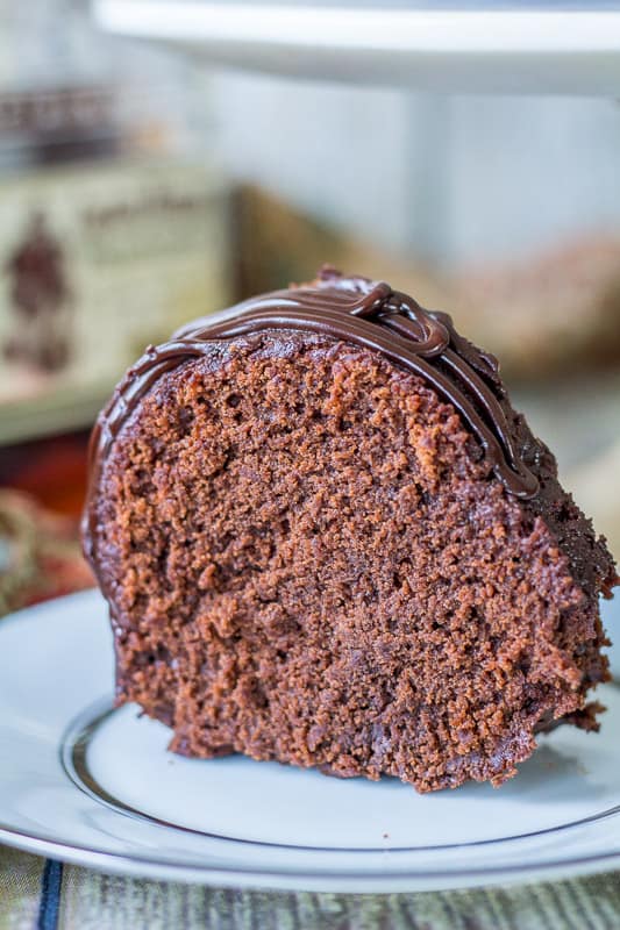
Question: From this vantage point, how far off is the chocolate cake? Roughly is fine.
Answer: 13 inches

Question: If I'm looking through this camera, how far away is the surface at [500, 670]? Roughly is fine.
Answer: 13 inches

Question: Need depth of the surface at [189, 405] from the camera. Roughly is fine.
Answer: 13 inches

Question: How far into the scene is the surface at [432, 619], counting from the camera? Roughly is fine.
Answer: 13 inches

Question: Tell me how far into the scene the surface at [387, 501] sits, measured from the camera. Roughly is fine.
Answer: 13 inches

